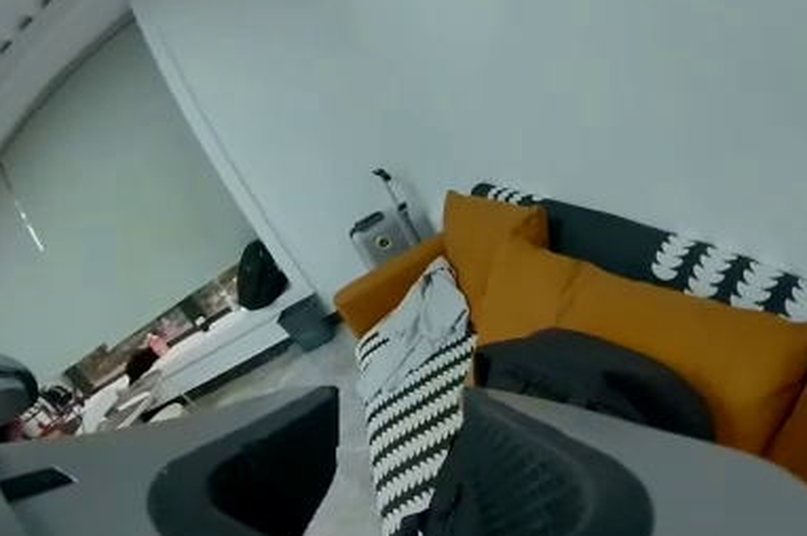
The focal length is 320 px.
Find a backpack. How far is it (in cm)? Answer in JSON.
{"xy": [263, 281], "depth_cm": 234.8}
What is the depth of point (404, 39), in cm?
116.5
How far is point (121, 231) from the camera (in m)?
2.279
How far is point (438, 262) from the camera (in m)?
1.221
